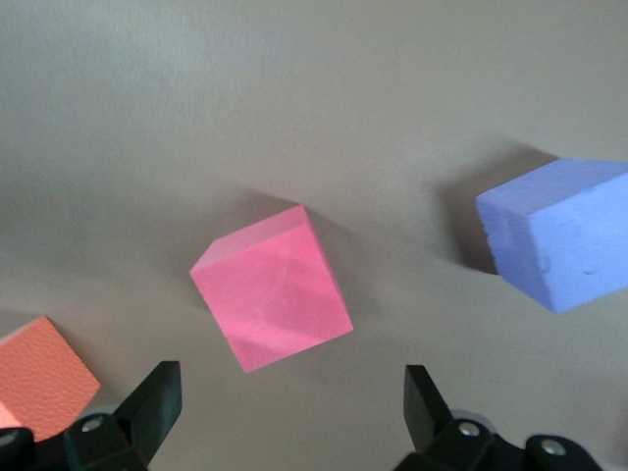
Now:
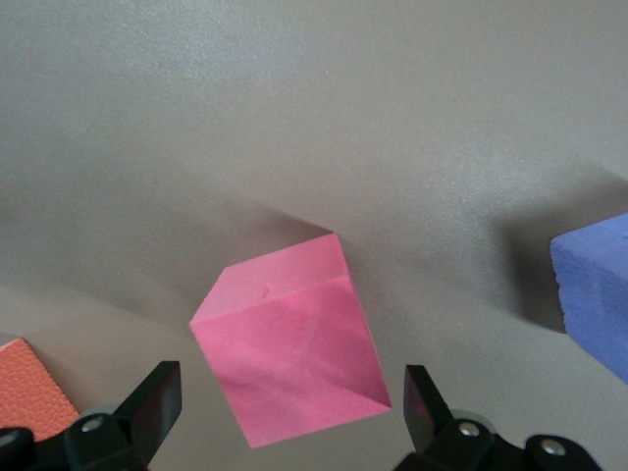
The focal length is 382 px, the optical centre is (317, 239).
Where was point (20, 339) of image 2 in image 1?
[43, 316]
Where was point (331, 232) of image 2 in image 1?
[298, 204]
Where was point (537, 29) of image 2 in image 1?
[444, 32]
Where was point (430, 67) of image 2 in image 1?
[364, 66]
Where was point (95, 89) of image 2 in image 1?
[98, 101]
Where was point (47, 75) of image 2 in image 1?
[58, 91]
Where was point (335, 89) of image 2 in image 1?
[291, 88]
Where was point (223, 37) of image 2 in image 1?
[199, 53]
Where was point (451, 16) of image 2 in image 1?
[377, 25]
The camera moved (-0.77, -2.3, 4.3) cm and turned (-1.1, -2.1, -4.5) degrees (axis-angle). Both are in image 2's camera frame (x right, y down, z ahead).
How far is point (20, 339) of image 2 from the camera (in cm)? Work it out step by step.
Same point in image 1: (43, 316)
Lens distortion: small
With the camera's turn undone = (43, 316) rotated by (1.1, 2.1, 4.5) degrees = (60, 286)
Shift in y = 286 − 339 = -53 px
Pixels from centre = 286 − 239 = 47 px
Depth = (focal length × move down − pixels from centre × move ahead) ÷ shift = (382 × (-2.3) − 47 × 4.3) ÷ (-53) = (-878.6 − 202.1) ÷ (-53) = -1080.7 ÷ (-53) = 20.4 cm
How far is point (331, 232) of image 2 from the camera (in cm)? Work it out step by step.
Same point in image 1: (298, 204)
Lens distortion: small
With the camera's turn undone = (298, 204) rotated by (1.1, 2.1, 4.5) degrees = (315, 196)
Shift in y = 196 − 232 = -36 px
Pixels from centre = 196 − 239 = -43 px
Depth = (focal length × move down − pixels from centre × move ahead) ÷ shift = (382 × (-2.3) − (-43) × 4.3) ÷ (-36) = (-878.6 − (-184.9)) ÷ (-36) = -693.7 ÷ (-36) = 19.3 cm
